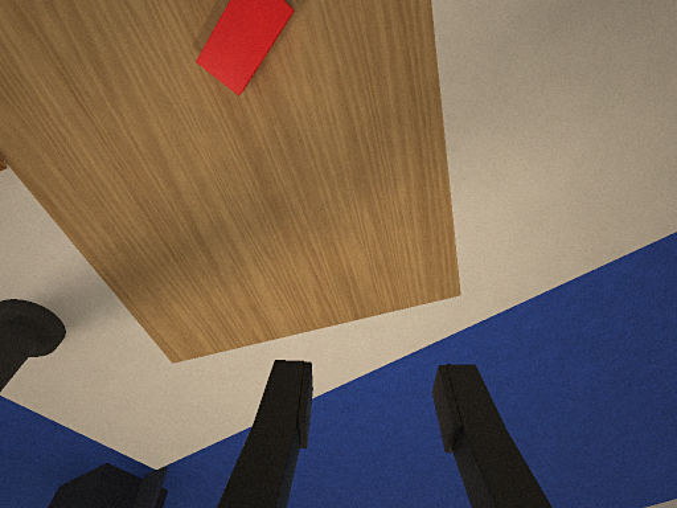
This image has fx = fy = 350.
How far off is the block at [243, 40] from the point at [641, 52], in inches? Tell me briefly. 14.5 inches
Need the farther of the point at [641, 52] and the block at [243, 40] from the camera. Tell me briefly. Farther: the point at [641, 52]
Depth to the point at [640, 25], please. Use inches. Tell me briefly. Its depth is about 12.7 inches.
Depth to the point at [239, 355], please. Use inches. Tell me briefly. Looks like 21.1 inches.
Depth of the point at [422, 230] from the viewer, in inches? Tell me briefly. Somewhere near 16.9 inches.
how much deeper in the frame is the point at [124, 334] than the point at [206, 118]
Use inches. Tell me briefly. That's about 6.0 inches.
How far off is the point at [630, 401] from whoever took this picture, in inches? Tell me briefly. Looks like 84.8 inches.
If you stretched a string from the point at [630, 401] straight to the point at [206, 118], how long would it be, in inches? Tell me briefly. Around 111.0 inches.
